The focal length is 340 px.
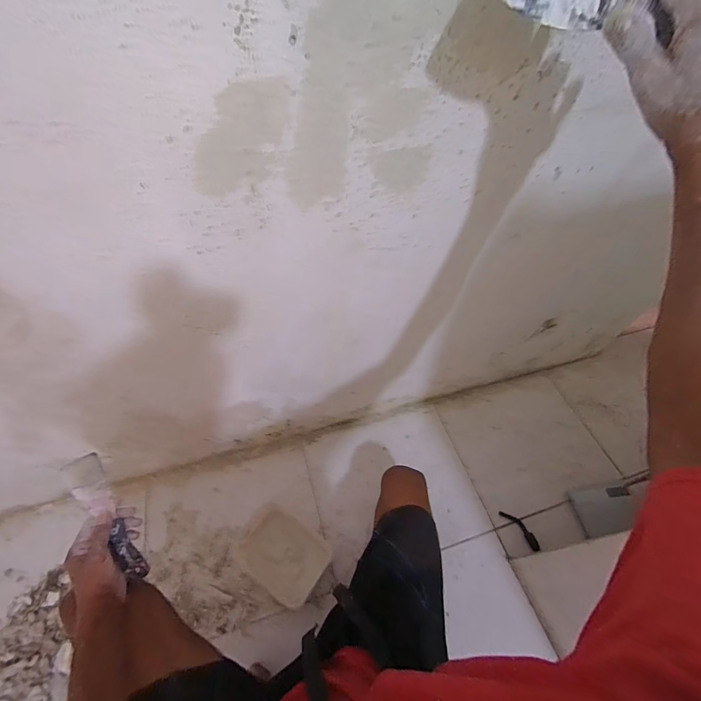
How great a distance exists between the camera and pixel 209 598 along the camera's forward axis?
754 mm

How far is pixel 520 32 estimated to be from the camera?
0.344m

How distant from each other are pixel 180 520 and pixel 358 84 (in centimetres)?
94.1

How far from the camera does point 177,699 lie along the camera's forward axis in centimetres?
45.5

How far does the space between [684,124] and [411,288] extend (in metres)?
0.379

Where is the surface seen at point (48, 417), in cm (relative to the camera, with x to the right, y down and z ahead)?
(-54.9, 12.1, 62.7)

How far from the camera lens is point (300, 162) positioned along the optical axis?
380 millimetres

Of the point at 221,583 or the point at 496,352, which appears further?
the point at 496,352

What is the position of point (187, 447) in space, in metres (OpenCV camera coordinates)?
(-0.415, 0.248, 0.878)

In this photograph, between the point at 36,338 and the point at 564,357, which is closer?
the point at 36,338

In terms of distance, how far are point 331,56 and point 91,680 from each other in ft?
2.394

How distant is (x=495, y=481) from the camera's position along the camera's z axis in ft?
3.076

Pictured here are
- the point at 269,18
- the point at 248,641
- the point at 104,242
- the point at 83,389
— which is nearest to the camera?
the point at 269,18

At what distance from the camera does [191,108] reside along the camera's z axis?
1.031 ft

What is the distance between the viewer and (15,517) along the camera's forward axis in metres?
0.827

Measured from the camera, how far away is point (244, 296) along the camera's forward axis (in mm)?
493

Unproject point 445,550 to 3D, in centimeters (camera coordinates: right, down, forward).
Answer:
(22.7, 47.6, 81.9)

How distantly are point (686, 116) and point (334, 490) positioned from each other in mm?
868

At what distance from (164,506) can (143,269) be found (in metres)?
0.675

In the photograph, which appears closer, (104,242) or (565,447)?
(104,242)

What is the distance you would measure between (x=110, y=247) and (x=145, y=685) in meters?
0.559

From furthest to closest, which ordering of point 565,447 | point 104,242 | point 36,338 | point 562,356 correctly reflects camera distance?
point 562,356
point 565,447
point 36,338
point 104,242

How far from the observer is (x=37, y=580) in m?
0.767
